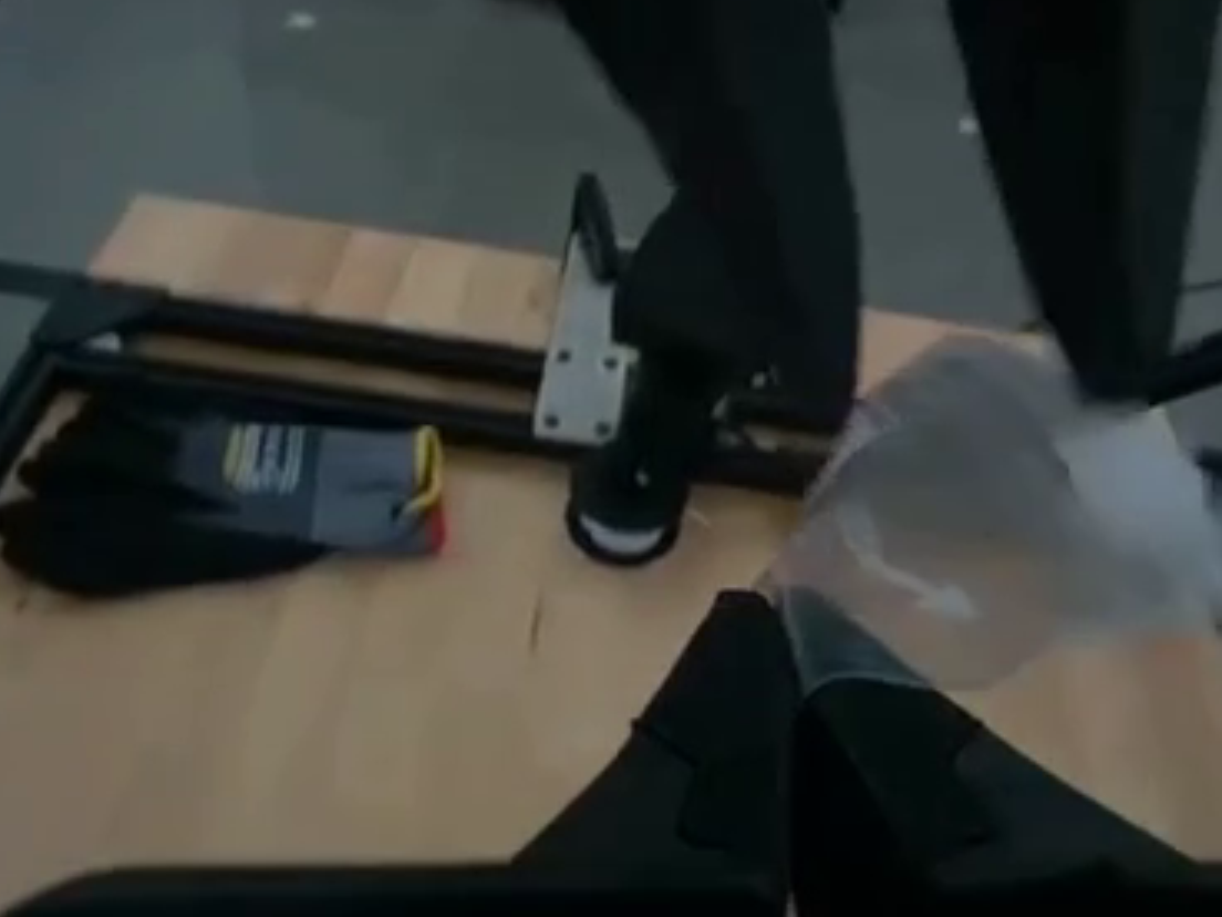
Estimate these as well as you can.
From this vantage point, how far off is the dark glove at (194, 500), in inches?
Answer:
The camera is 22.5in from the dark glove at (194, 500).
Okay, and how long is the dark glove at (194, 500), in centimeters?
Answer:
I make the dark glove at (194, 500) about 21.6cm.
